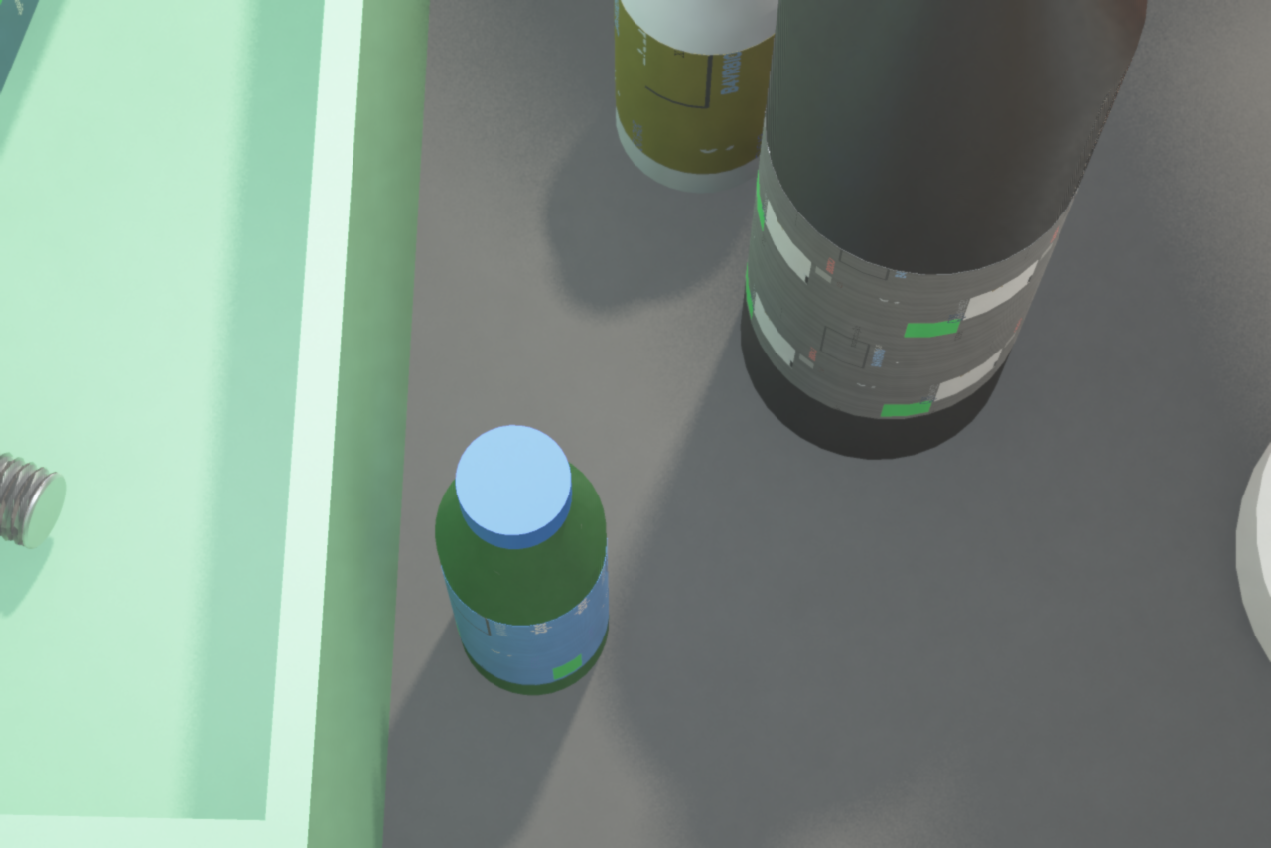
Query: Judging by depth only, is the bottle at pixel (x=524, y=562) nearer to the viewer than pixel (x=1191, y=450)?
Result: yes
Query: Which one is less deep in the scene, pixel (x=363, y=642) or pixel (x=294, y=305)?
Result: pixel (x=363, y=642)
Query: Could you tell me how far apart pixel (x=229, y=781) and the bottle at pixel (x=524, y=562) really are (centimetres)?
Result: 15.8 centimeters
